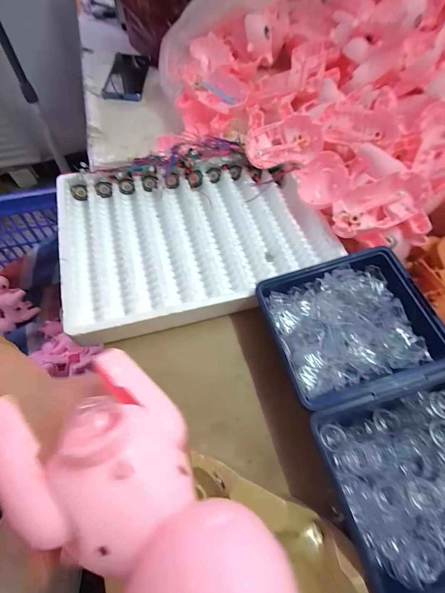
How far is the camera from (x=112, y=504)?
11.2 cm

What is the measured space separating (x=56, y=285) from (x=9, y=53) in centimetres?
73.3

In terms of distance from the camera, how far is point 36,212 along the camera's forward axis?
885 mm

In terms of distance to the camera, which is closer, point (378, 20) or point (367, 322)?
point (367, 322)

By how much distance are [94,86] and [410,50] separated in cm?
62.6

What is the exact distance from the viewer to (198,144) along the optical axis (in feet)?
1.48

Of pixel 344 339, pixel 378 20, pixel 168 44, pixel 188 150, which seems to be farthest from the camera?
pixel 168 44

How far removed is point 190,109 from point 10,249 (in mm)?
820

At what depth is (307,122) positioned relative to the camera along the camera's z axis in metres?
0.43

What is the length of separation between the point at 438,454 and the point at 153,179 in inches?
18.47

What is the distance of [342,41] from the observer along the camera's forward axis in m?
0.53

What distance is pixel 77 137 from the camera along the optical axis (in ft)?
3.86

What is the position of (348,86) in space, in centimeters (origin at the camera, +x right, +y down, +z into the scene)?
(22.7, -38.0, 52.2)

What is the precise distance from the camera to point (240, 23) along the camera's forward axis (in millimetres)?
559

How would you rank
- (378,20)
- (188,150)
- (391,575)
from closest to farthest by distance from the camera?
(391,575)
(188,150)
(378,20)

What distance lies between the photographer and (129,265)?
34.9cm

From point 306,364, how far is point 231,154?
345 mm

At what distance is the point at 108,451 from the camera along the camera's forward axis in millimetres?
115

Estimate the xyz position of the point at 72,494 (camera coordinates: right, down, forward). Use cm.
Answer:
(-5.8, 7.7, 11.2)

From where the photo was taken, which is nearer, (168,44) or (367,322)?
(367,322)

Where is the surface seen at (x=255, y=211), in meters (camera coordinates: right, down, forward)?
(0.049, -0.128, 0.431)

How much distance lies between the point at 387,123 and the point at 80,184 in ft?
1.51
